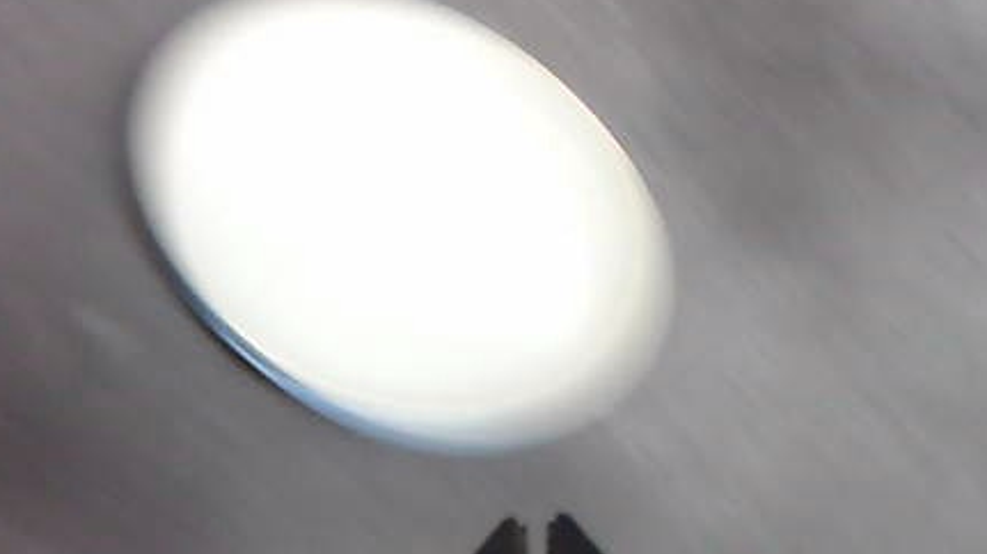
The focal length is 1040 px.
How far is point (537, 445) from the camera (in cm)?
42.1
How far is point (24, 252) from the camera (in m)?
0.383
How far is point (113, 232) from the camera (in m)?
0.399
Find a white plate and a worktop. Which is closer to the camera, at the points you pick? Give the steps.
White plate: pixel (397, 207), depth ≈ 44.3 cm
Worktop: pixel (889, 207), depth ≈ 56.2 cm
Comparison: 44.3 < 56.2
Answer: white plate
